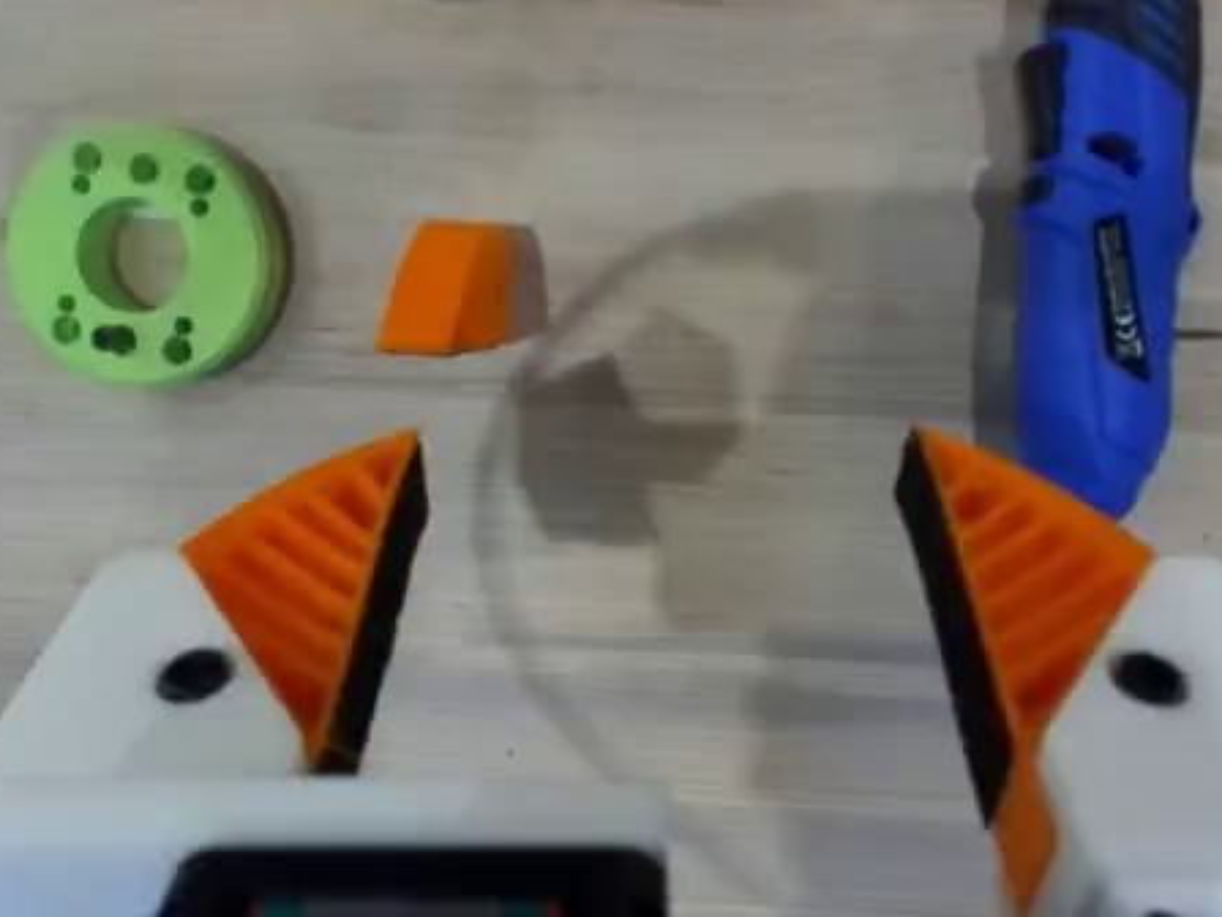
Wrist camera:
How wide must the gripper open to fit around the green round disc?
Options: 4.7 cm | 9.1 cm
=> 9.1 cm
